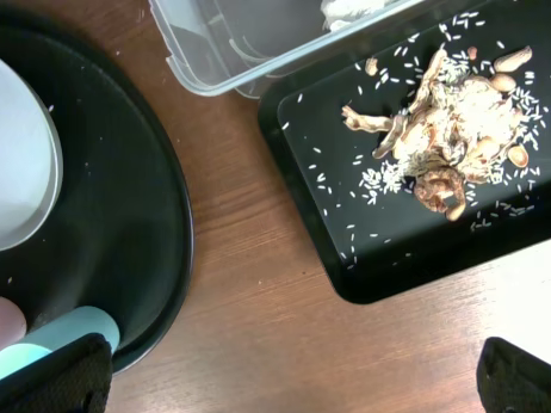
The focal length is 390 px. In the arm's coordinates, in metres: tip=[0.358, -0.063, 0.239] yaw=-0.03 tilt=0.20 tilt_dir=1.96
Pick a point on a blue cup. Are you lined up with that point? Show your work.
Blue cup: pixel (87, 320)
Going straight down, the gripper lands at: (318, 187)
Offset right in the image ≈ -0.211 m
Offset up in the image ≈ -0.127 m
Image right, in the arm's axes = (cos(yaw), sin(yaw)) = (cos(-0.03), sin(-0.03)) = (1.000, -0.030)
Image up, in the arm's axes = (-sin(yaw), cos(yaw)) = (0.030, 1.000)
Move = offset right · image right + offset up · image up = -0.211 · (1.000, -0.030) + (-0.127) · (0.030, 1.000) = (-0.215, -0.121) m
Goal = tip + move = (0.358, -0.063) + (-0.215, -0.121) = (0.143, -0.184) m
Distance to move = √((-0.215)² + (-0.121)²) = 0.247 m
Lined up (within 0.02 m)? 0.247 ≥ 0.02, so no
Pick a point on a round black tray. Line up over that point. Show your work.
Round black tray: pixel (106, 257)
Going straight down, the gripper lands at: (318, 187)
Offset right in the image ≈ -0.199 m
Offset up in the image ≈ -0.072 m
Image right, in the arm's axes = (cos(yaw), sin(yaw)) = (cos(-0.03), sin(-0.03)) = (1.000, -0.030)
Image up, in the arm's axes = (-sin(yaw), cos(yaw)) = (0.030, 1.000)
Move = offset right · image right + offset up · image up = -0.199 · (1.000, -0.030) + (-0.072) · (0.030, 1.000) = (-0.201, -0.066) m
Goal = tip + move = (0.358, -0.063) + (-0.201, -0.066) = (0.157, -0.129) m
Distance to move = √((-0.201)² + (-0.066)²) = 0.212 m
Lined up before moving (within 0.02 m)? 0.212 ≥ 0.02, so no
